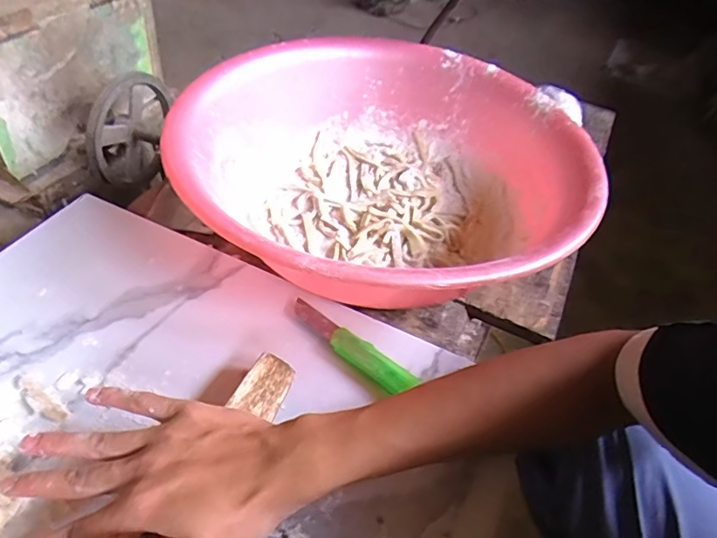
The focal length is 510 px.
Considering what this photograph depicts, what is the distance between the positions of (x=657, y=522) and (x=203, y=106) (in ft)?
1.794

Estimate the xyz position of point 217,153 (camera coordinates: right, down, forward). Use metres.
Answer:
(-0.149, -0.122, 0.538)

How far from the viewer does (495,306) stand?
1.680 ft

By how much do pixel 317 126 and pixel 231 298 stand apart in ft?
0.952

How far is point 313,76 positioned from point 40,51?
45.2 centimetres

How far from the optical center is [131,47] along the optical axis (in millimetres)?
935

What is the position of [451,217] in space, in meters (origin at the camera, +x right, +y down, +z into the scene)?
(0.109, -0.061, 0.594)

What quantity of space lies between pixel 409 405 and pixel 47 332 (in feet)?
1.022

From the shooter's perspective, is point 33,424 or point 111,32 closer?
point 33,424

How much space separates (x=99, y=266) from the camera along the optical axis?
0.480m

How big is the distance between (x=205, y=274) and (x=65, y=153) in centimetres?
57.8

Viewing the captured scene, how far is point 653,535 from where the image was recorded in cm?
38.7

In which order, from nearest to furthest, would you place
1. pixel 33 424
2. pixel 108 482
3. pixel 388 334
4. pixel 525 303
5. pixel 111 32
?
1. pixel 108 482
2. pixel 33 424
3. pixel 388 334
4. pixel 525 303
5. pixel 111 32

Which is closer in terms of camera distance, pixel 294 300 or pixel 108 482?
pixel 108 482

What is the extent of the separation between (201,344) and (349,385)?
0.133 meters

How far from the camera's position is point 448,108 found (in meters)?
0.655

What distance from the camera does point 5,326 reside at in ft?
1.419

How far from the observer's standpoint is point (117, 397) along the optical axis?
0.347m

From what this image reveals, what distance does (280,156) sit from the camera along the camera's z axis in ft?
2.025

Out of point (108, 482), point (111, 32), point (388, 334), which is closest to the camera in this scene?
point (108, 482)

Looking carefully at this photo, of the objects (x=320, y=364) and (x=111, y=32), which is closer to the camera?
(x=320, y=364)

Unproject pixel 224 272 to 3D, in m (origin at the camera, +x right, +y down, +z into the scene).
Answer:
(-0.129, 0.003, 0.491)

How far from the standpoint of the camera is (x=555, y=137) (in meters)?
0.556
